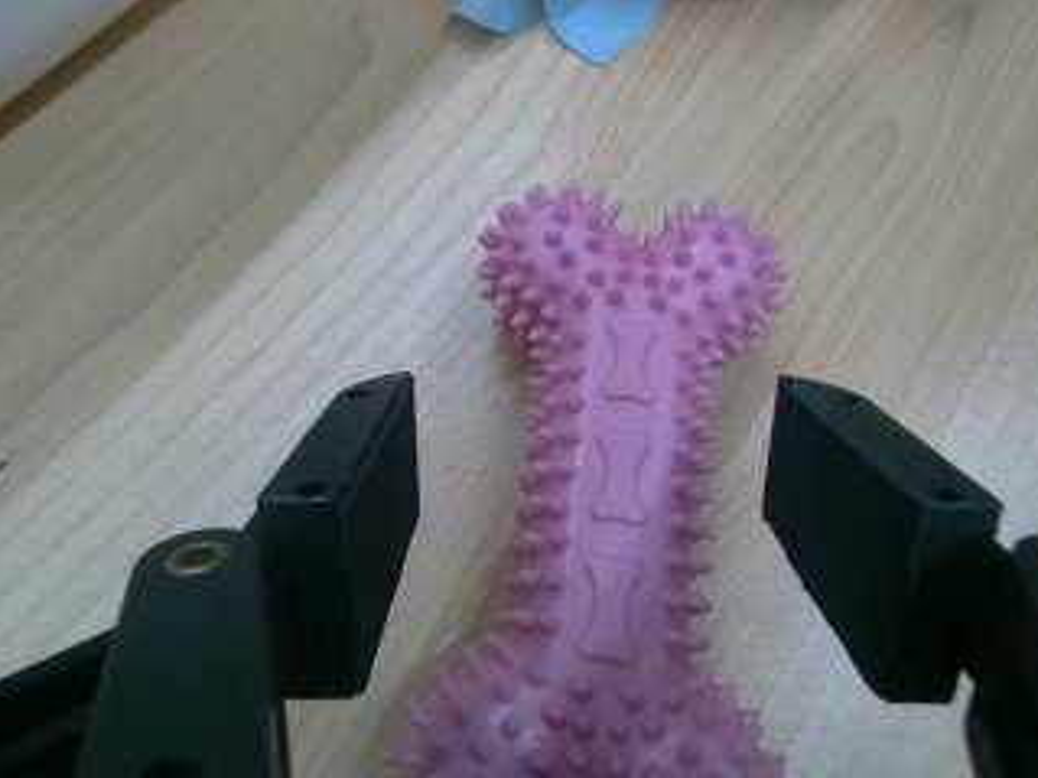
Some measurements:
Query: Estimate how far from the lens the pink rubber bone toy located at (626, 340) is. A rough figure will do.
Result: 12 cm
